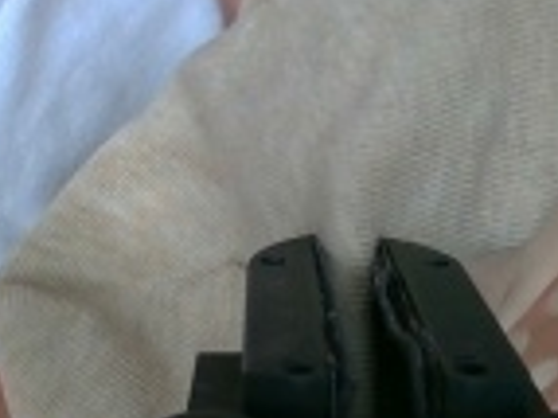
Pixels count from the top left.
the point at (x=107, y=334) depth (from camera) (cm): 14.9
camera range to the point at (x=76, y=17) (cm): 15.7
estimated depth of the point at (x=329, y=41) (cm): 14.0
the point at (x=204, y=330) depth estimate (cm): 14.6
